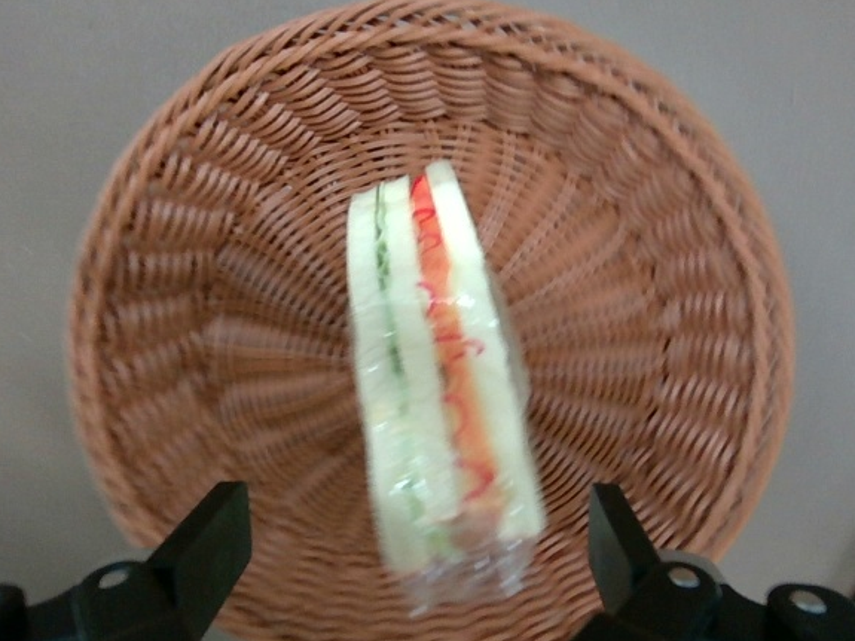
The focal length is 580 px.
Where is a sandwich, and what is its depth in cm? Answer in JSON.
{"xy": [440, 391], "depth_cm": 17.9}
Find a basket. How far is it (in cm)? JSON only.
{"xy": [197, 211], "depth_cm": 24.8}
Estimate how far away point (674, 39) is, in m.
0.26
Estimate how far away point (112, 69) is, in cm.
26.5
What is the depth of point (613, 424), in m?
0.28
